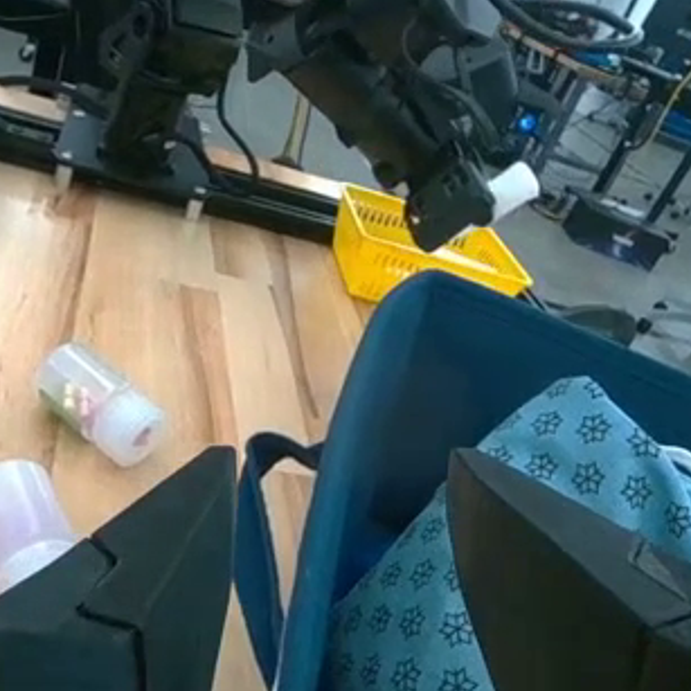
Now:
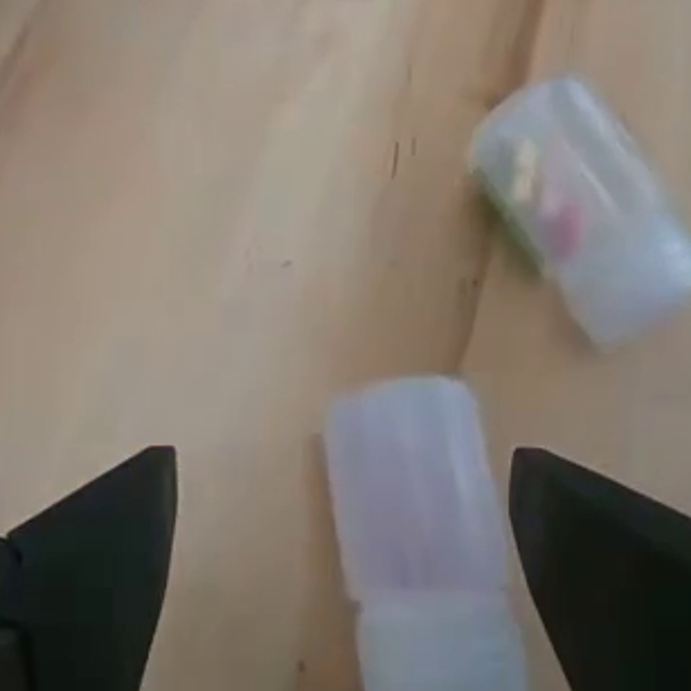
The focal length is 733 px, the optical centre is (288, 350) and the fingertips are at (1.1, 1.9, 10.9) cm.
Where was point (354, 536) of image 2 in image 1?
out of view
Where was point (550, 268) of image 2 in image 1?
[88, 430]
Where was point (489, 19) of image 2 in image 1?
[44, 337]
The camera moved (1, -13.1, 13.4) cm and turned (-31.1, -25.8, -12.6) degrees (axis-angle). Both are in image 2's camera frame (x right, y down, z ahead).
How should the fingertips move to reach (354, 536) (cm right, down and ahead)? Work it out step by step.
In image 1: out of view, so can't triangulate
Depth ~ 14.6 cm
Right of the camera = (x - centre x) * depth / focal length = (354 - 288) * 14.6 / 733 = 1.3 cm
Down from the camera = (y - centre y) * depth / focal length = (536 - 350) * 14.6 / 733 = 3.7 cm
From the fingertips = (right, down, depth) - fingertips = (1.3, 3.7, 14.6) - (1.1, 1.9, 10.9) = (0.2, 1.8, 3.7) cm
Would the fingertips close on that exact spot? no
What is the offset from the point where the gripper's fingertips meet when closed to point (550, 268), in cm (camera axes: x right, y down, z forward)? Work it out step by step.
In image 1: (88, 430)
Lens distortion: small
With the camera's turn undone = (88, 430) rotated by (31.1, 25.8, 12.6) degrees = (462, -4)
Disparity in y = -4 - 268 = -272 px
Pixels from centre = -4 - 350 = -354 px
Depth = (focal length * move down - pixels from centre * move ahead) / disparity = (733 * (-13.1) - (-354) * 13.4) / (-272) = (-9602.3 - (-4743.6)) / (-272) = -4858.7 / (-272) = 17.9 cm
Right of the camera = (x - centre x) * depth / focal length = (550 - 288) * 17.9 / 733 = 6.4 cm
Down from the camera = (y - centre y) * depth / focal length = (268 - 350) * 17.9 / 733 = -2.0 cm
From the fingertips = (right, down, depth) - fingertips = (6.4, -2.0, 17.9) - (1.1, 1.9, 10.9) = (5.3, -3.9, 7.0) cm
Would the fingertips close on that exact spot? no
